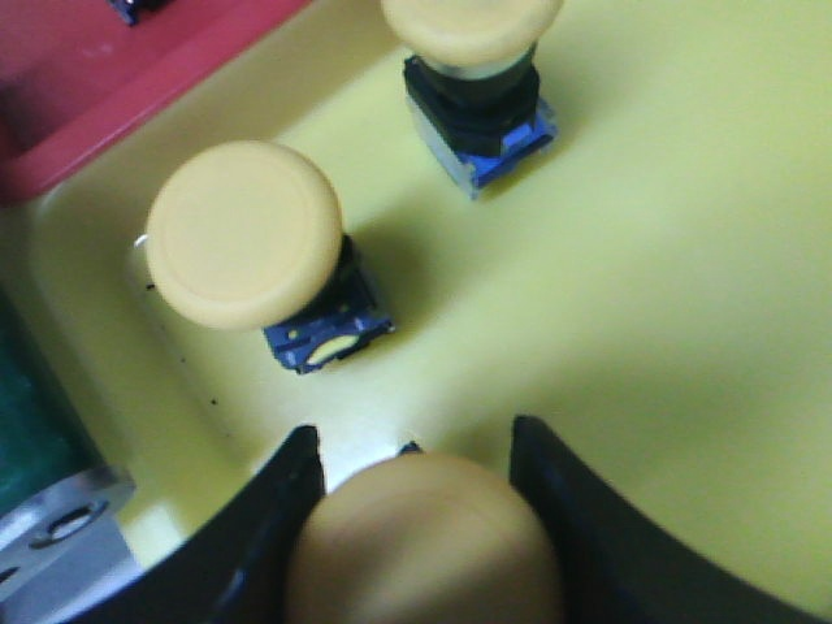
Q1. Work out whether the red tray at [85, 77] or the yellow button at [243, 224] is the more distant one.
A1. the red tray

